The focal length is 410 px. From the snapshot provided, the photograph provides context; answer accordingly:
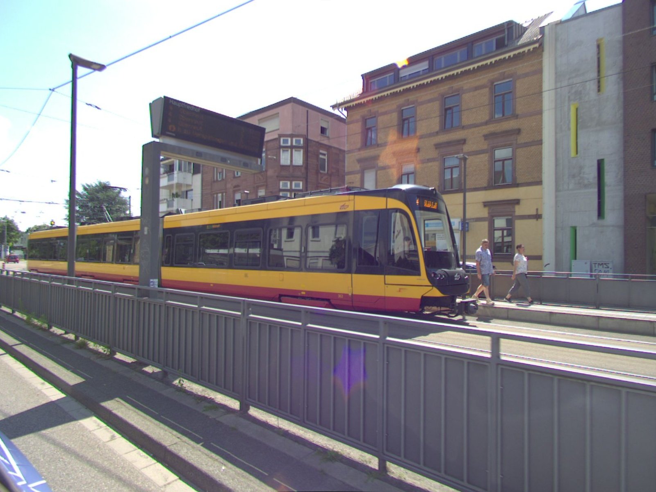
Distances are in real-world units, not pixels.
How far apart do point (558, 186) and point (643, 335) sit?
14.0 m

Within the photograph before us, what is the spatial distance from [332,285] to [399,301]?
1.95 meters

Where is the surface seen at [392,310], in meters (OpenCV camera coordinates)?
(1.54, 1.50, 9.81)

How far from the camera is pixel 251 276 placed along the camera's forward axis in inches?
517

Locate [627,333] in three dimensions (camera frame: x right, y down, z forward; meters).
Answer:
(6.53, 1.86, 8.92)

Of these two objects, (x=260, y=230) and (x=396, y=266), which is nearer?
(x=396, y=266)

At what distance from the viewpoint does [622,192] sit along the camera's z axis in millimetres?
19015

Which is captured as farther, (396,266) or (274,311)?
(274,311)

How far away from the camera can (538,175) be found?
21.3m

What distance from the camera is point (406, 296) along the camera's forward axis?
959 centimetres

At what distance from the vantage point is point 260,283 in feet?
42.2

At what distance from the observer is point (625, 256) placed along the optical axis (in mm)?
18701

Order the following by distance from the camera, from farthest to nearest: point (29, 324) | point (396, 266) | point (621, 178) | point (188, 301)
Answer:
point (621, 178), point (188, 301), point (396, 266), point (29, 324)

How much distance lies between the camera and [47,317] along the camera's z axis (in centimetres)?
704

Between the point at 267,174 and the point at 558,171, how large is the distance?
22.9 meters

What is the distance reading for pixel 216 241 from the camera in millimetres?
18890

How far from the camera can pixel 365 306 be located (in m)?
10.2

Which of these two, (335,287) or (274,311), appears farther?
(274,311)

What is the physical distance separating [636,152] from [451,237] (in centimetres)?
1354

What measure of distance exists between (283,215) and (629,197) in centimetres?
1636

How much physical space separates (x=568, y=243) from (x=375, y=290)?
49.5 ft

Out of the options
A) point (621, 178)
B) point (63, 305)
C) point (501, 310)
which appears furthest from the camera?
point (621, 178)

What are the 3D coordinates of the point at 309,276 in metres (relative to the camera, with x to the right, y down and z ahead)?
(-0.51, 0.84, 11.40)
